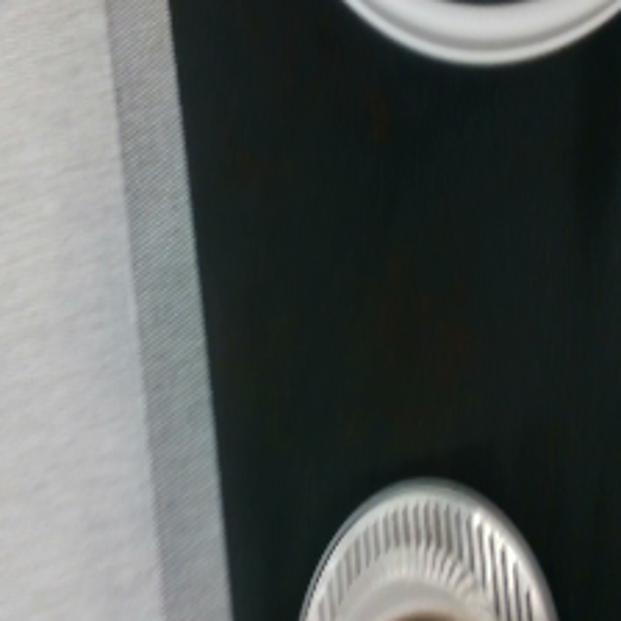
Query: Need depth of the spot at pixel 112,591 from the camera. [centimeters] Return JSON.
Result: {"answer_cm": 42}
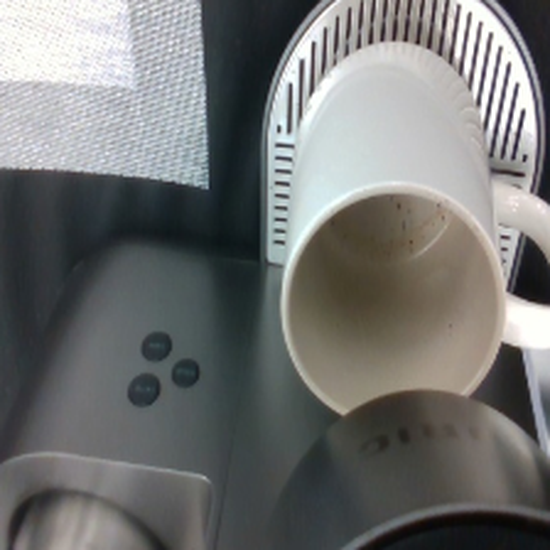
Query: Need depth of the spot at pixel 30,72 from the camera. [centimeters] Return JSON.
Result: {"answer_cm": 36}
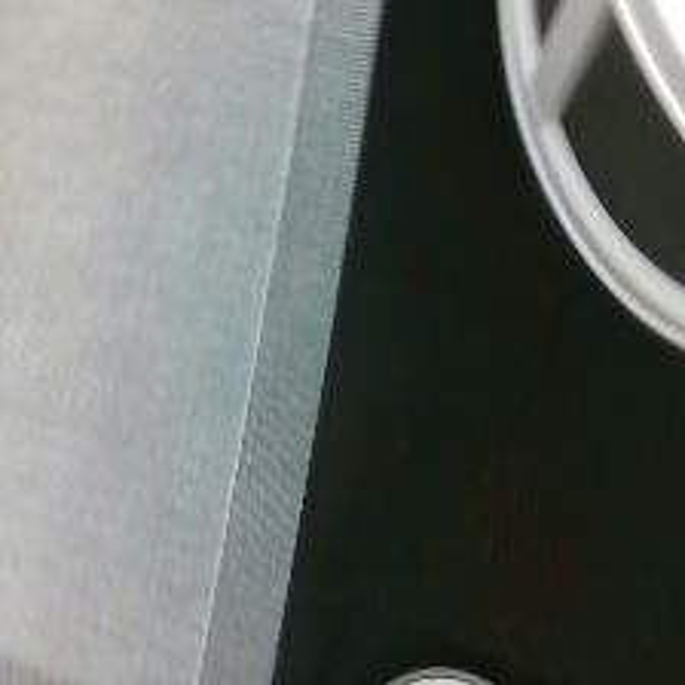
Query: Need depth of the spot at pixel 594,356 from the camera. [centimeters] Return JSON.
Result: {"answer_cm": 45}
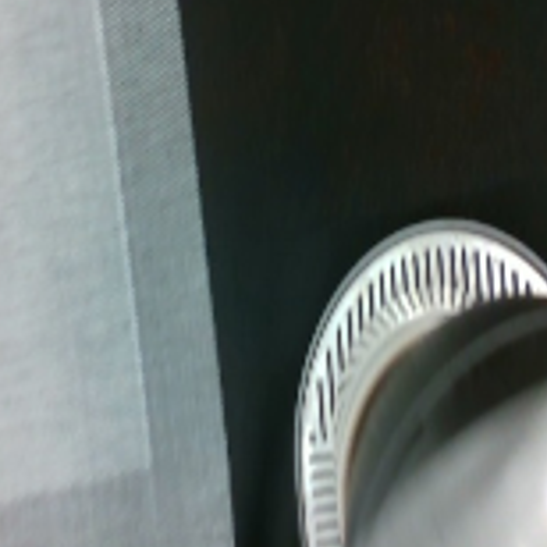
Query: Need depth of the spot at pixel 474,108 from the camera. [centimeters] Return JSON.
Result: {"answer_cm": 44}
